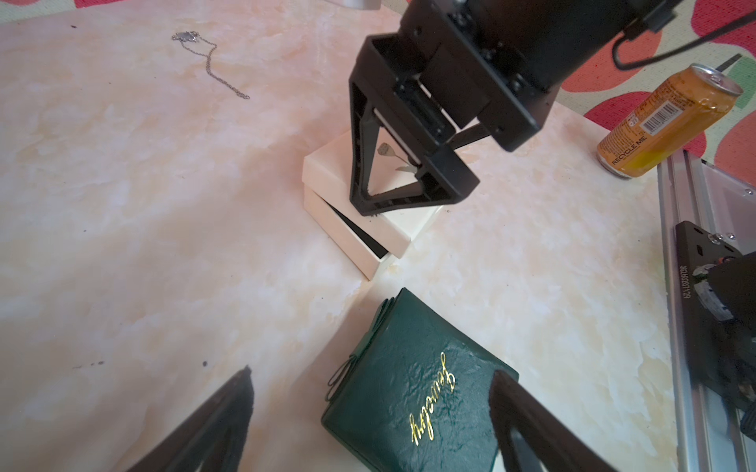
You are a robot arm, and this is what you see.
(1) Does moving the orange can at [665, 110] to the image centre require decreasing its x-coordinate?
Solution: Yes
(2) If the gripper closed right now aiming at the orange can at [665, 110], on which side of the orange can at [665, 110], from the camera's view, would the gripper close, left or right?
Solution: Left
